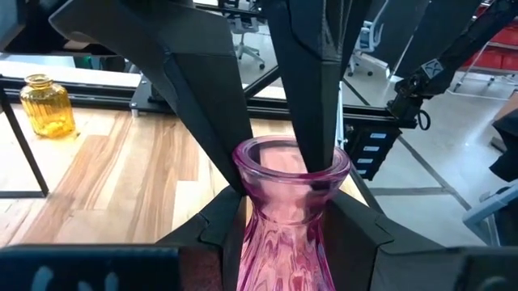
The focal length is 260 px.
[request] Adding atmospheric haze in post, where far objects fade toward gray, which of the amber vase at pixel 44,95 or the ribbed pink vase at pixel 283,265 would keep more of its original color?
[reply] The ribbed pink vase.
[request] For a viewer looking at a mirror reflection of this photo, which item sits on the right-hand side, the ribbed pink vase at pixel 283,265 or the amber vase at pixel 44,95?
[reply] The amber vase.
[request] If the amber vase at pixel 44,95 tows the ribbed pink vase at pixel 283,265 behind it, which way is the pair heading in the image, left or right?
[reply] Left.
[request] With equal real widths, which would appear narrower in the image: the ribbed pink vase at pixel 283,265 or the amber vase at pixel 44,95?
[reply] The amber vase.
